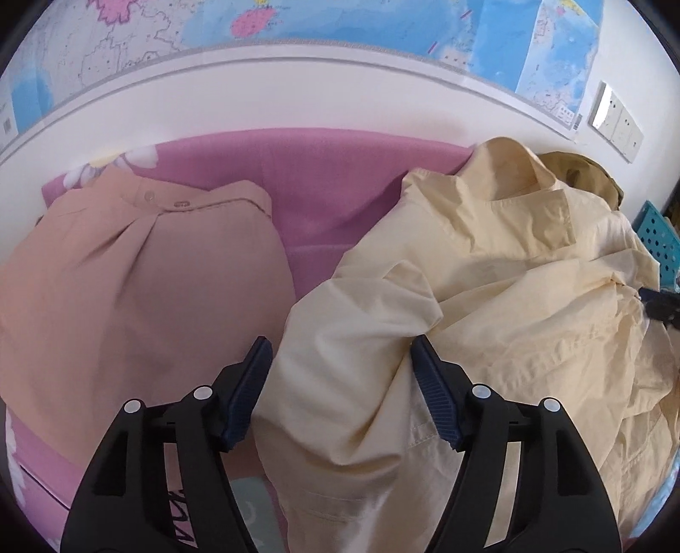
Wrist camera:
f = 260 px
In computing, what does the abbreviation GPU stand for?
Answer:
Graphics processing unit
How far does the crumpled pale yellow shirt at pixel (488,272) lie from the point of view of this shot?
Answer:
About 19.1 centimeters from the camera.
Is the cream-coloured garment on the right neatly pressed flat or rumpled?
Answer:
It is rumpled, with many folds and creases.
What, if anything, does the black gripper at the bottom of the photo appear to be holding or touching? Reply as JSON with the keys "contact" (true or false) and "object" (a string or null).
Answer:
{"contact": true, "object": "cream-coloured garment"}
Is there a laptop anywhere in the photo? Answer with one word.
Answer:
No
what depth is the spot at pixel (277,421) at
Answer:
Looks like 8.2 centimeters.
